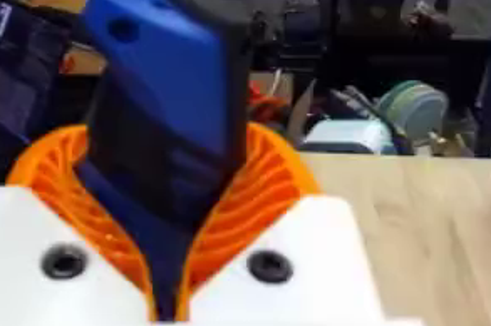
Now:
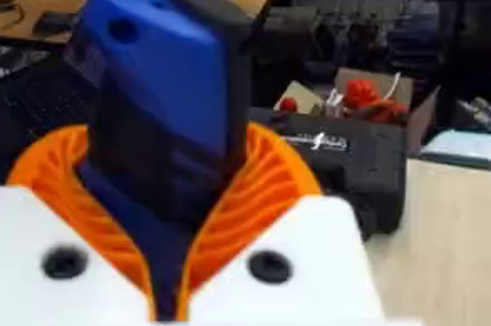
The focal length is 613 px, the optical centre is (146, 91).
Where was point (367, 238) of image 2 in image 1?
hidden
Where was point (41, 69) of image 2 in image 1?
out of view
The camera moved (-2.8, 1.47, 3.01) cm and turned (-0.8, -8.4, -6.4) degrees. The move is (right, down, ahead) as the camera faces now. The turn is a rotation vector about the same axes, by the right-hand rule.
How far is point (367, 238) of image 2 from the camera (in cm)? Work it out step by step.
In image 1: hidden, so can't triangulate
Depth ≈ 70.1 cm
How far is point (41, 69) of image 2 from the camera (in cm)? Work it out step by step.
In image 1: out of view, so can't triangulate
Depth ≈ 120.5 cm
